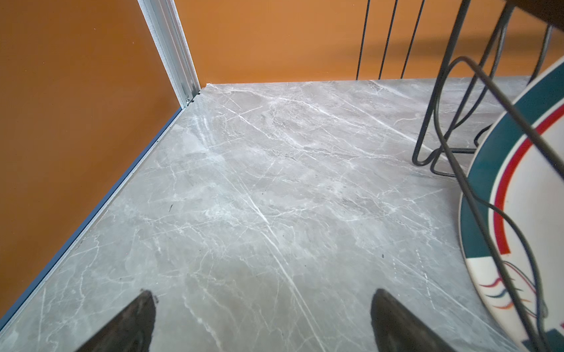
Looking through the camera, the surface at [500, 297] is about 6 inches away.
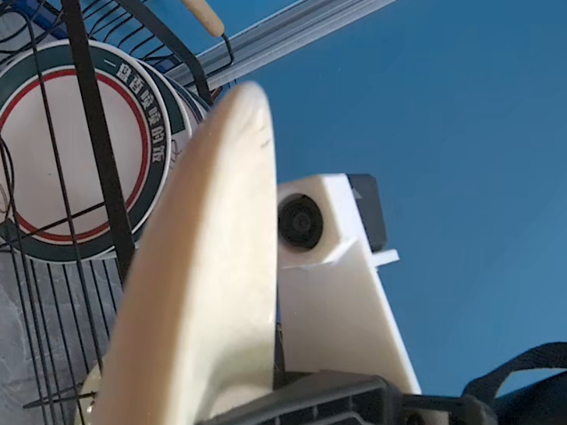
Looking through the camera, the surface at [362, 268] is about 9 inches away.
